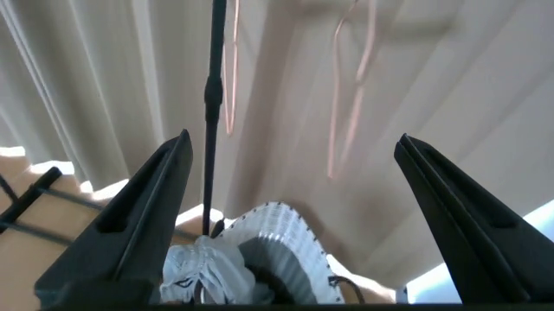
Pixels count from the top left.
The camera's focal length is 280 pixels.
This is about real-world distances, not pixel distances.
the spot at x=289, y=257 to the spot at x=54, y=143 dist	87 cm
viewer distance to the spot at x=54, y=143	94 cm
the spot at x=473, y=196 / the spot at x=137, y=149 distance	94 cm
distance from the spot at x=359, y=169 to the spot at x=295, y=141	21 cm
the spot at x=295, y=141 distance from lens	80 cm
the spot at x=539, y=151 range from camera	64 cm
